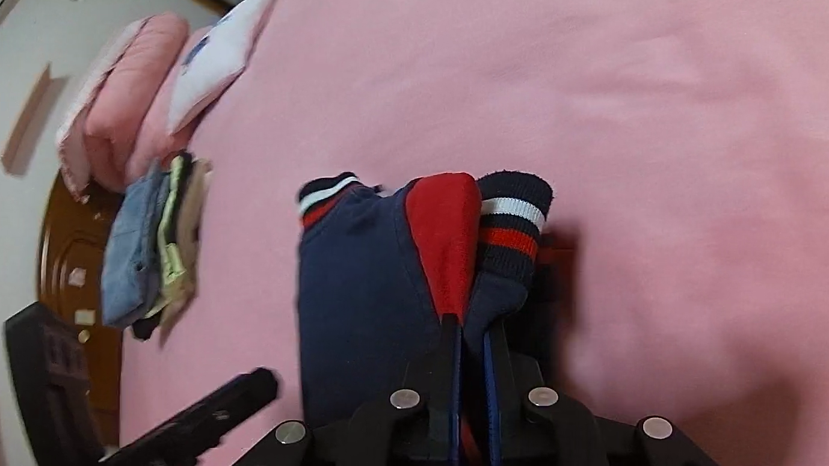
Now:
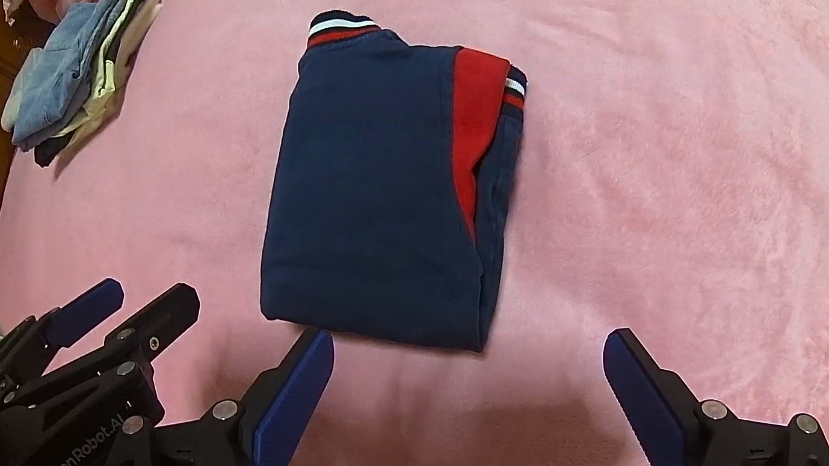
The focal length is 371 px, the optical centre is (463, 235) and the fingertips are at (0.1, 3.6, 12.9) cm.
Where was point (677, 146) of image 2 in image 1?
out of view
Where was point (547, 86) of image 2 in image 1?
[626, 204]
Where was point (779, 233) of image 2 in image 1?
out of view
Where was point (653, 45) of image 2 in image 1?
[750, 68]
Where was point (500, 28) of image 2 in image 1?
[535, 124]
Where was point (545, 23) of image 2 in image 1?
[592, 93]
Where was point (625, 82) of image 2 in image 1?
[734, 152]
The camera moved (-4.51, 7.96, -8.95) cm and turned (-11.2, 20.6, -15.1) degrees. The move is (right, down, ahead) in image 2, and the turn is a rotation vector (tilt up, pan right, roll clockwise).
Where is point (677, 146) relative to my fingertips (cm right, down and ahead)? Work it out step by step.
Match in image 1: out of view, so can't triangulate
Estimated depth ≈ 22.6 cm
Right of the camera ≈ 15.2 cm
Down from the camera ≈ -6.3 cm
From the fingertips = (right, down, depth) − fingertips = (15.2, -6.3, 22.6) − (0.1, 3.6, 12.9) = (15.1, -9.9, 9.7) cm
Between the fingers? no
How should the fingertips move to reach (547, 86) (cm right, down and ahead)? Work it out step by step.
Match in image 1: (626, 204)
Lens distortion: too large to triangulate
Estimated depth ≈ 24.2 cm
Right of the camera ≈ 5.9 cm
Down from the camera ≈ -10.5 cm
From the fingertips = (right, down, depth) − fingertips = (5.9, -10.5, 24.2) − (0.1, 3.6, 12.9) = (5.8, -14.1, 11.3) cm
Between the fingers? no
